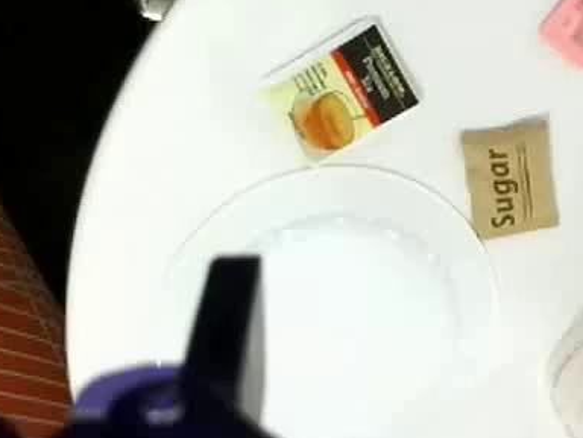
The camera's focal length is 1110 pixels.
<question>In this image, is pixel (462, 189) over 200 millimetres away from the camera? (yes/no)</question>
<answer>Yes.</answer>
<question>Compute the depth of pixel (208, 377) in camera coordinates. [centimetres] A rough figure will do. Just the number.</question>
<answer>13</answer>
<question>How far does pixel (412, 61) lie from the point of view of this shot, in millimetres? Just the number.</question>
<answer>556</answer>
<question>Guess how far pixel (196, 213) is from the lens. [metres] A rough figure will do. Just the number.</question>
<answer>0.57</answer>
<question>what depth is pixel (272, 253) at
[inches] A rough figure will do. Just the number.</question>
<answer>23</answer>
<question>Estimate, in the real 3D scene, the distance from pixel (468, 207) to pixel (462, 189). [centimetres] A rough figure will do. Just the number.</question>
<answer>1</answer>
